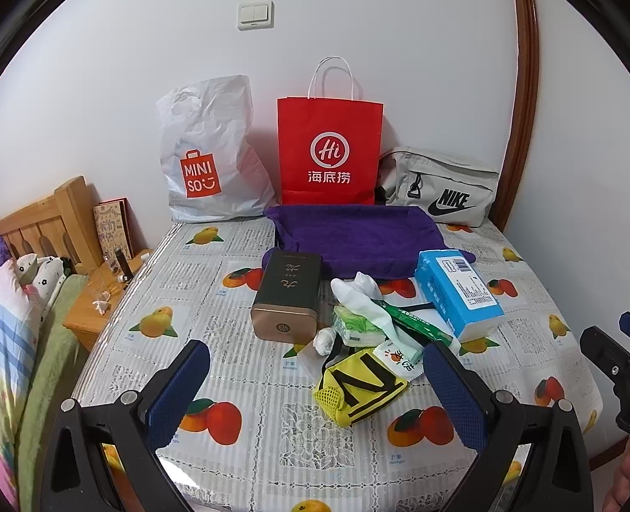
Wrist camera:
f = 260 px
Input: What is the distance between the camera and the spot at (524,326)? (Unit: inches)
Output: 13.2 in
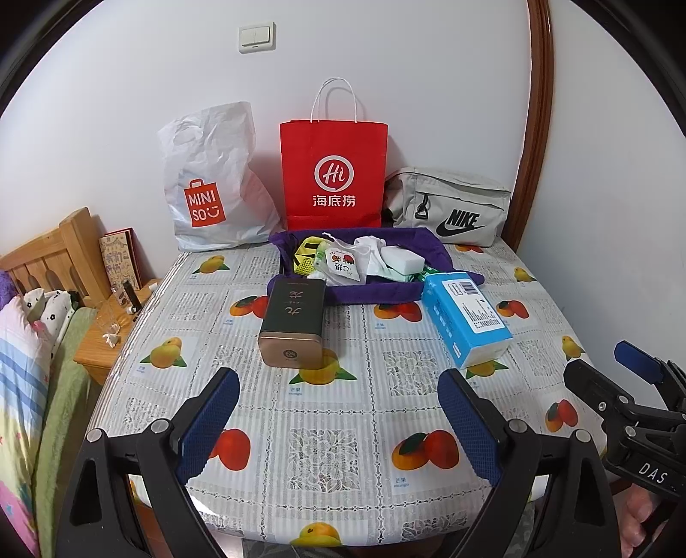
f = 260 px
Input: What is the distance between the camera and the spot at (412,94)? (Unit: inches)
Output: 19.9 in
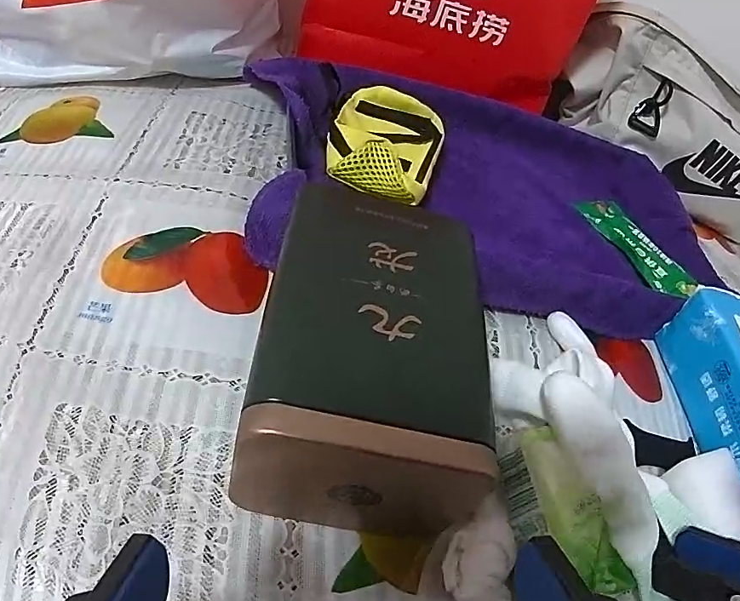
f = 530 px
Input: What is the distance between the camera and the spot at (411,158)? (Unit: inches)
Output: 13.0 in
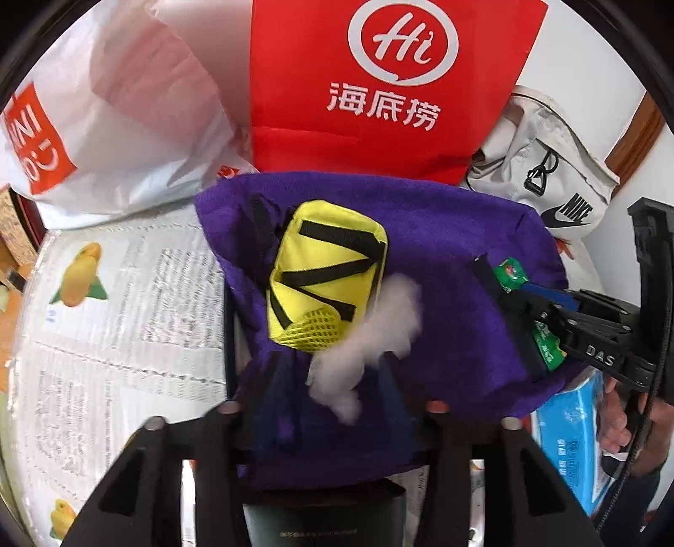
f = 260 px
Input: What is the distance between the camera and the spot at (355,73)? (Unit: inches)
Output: 5.7 in
